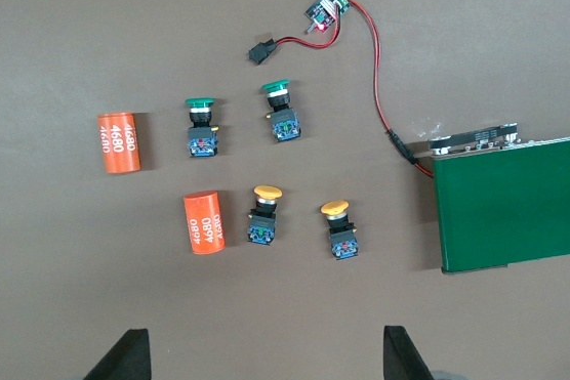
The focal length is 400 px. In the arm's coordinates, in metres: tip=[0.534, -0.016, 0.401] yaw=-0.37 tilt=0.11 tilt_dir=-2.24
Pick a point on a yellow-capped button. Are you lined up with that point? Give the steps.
Yellow-capped button: at (333, 208)
Where the gripper would land: (296, 175)
Error right in the image ≈ 0.051 m
Error up in the image ≈ -0.043 m
Image right, in the arm's axes = (cos(yaw), sin(yaw)) = (cos(-0.37), sin(-0.37)) = (0.932, -0.362)
Image up, in the arm's axes = (-sin(yaw), cos(yaw)) = (0.362, 0.932)
Move = error right × image right + error up × image up = 0.051 × (0.932, -0.362) + (-0.043) × (0.362, 0.932) = (0.032, -0.059) m
Goal = tip + move = (0.534, -0.016) + (0.032, -0.059) = (0.566, -0.075) m
Distance to move = √(0.032² + (-0.059)²) = 0.067 m
Lined up (within 0.02 m)? 0.067 ≥ 0.02, so no
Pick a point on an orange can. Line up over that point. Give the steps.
Orange can: at (119, 143)
Where the gripper would land: (296, 175)
Error right in the image ≈ -0.233 m
Error up in the image ≈ 0.052 m
Image right, in the arm's axes = (cos(yaw), sin(yaw)) = (cos(-0.37), sin(-0.37)) = (0.932, -0.362)
Image up, in the arm's axes = (-sin(yaw), cos(yaw)) = (0.362, 0.932)
Move = error right × image right + error up × image up = -0.233 × (0.932, -0.362) + 0.052 × (0.362, 0.932) = (-0.198, 0.133) m
Goal = tip + move = (0.534, -0.016) + (-0.198, 0.133) = (0.336, 0.117) m
Distance to move = √((-0.198)² + 0.133²) = 0.239 m
Lined up before moving (within 0.02 m)? 0.239 ≥ 0.02, so no
